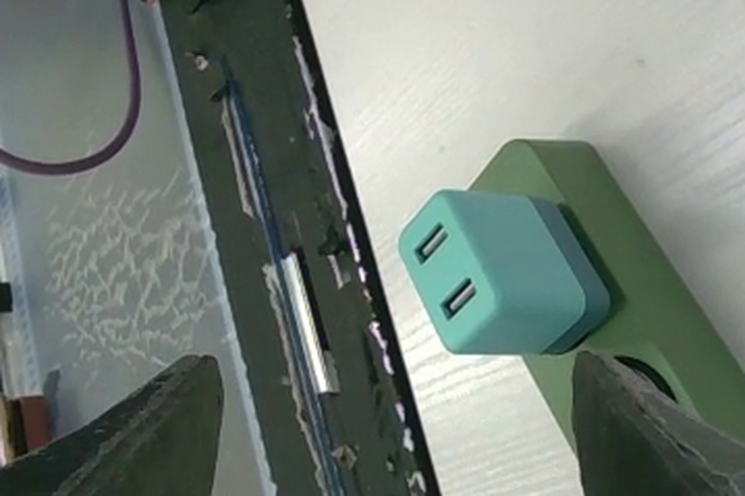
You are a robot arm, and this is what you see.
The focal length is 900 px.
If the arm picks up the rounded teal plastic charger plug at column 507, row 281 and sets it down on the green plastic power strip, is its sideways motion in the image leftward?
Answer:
no
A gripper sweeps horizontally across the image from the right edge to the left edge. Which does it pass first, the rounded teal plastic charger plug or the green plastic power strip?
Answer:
the green plastic power strip
